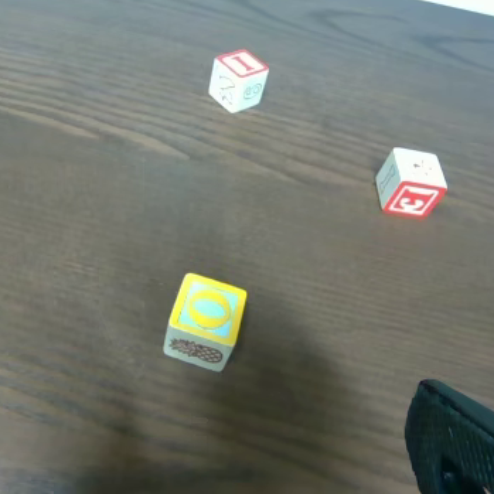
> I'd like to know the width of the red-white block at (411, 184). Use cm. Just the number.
4.3
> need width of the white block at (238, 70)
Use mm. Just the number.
40
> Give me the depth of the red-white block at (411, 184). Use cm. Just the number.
28.1
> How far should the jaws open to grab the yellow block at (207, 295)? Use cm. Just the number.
2.9
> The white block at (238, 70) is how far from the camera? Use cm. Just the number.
32.7
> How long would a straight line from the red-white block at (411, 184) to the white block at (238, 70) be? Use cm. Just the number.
14.1
